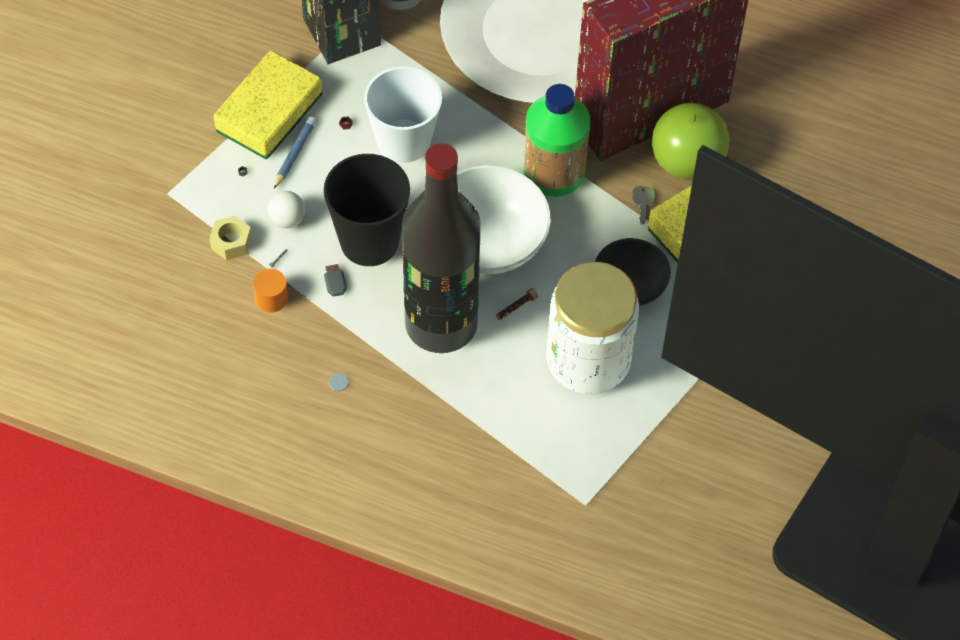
depth at the surface at (401, 141):
7.7 ft.
the nut at (228, 228) range from camera:
7.6 ft.
straight-line distance the cylinder at (270, 290) to the nut at (228, 228):
0.3 ft.
depth of the cylinder at (270, 290):
7.4 ft.
3D dist the surface at (401, 141) to the pen at (295, 150):
0.4 ft.
the bowl at (639, 266) depth estimate:
7.6 ft.
distance from camera to the surface at (663, 128):
7.7 ft.
the pen at (295, 150) camera depth:
7.8 ft.
